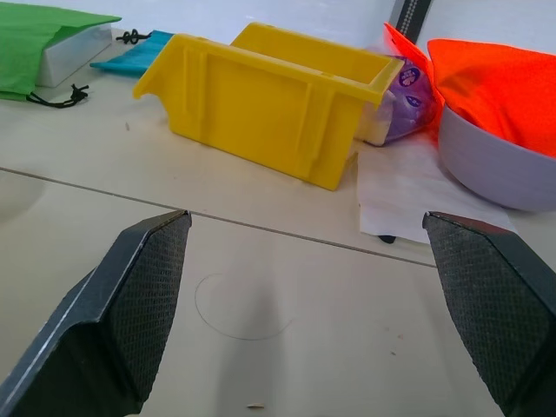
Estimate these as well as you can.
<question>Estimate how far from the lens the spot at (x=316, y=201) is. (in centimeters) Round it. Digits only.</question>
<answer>28</answer>
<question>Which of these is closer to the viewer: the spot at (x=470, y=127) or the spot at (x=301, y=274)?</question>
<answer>spot at (x=301, y=274)</answer>
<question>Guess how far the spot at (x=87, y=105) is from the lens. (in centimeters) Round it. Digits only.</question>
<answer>35</answer>
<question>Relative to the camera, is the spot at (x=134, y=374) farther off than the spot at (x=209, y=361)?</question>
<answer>No</answer>
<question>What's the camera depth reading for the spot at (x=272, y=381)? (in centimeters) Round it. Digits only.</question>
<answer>15</answer>
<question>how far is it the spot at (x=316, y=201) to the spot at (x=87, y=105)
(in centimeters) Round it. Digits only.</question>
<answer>26</answer>
